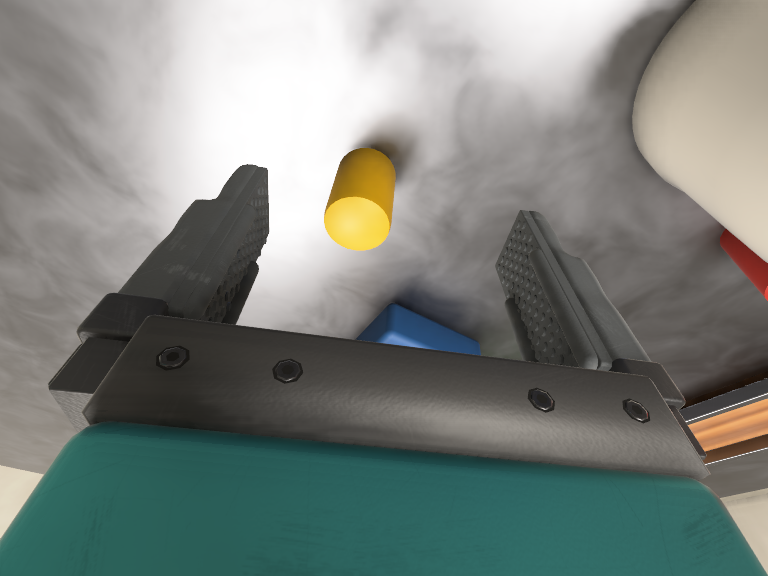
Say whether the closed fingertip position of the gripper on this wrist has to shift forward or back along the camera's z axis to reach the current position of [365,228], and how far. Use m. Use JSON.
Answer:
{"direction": "forward", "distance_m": 0.055}

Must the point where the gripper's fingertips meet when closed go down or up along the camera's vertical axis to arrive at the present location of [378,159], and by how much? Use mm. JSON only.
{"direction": "up", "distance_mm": 51}

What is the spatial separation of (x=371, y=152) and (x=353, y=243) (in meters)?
0.061

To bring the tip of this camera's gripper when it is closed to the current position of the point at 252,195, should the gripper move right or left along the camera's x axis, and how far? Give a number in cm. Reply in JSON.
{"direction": "left", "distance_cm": 4.5}

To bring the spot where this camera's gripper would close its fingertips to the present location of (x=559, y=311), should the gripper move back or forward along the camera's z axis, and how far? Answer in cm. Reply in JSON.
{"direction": "back", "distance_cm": 4.6}

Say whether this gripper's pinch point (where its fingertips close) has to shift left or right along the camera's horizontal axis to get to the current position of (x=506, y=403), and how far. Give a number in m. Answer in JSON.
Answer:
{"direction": "right", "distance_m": 0.018}

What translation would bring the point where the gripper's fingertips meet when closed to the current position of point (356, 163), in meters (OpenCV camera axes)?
(-0.019, -0.046, 0.071)

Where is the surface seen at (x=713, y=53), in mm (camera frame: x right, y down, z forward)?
(138, -98, 160)

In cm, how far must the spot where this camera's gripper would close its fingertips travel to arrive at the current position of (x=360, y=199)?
5.4

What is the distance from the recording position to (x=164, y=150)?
9.70 inches

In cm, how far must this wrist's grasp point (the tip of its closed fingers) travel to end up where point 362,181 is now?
6.7

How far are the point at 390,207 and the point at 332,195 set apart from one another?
3.3 cm

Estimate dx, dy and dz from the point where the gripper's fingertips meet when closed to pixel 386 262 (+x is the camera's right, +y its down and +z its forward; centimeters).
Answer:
(-0.1, 0.6, 15.1)

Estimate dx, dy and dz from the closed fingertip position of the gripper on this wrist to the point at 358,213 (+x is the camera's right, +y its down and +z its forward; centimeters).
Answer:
(-1.6, -1.3, 5.0)

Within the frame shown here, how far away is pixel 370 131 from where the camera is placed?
0.749ft

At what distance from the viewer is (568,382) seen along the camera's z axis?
0.070 meters

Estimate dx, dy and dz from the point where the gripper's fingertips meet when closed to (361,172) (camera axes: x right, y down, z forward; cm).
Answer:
(-1.6, -3.8, 6.3)

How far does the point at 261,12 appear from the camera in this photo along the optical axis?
18.9cm

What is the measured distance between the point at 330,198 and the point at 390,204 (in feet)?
0.110

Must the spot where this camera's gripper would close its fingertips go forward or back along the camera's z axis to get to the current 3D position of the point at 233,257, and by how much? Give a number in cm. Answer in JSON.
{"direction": "back", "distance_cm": 4.9}
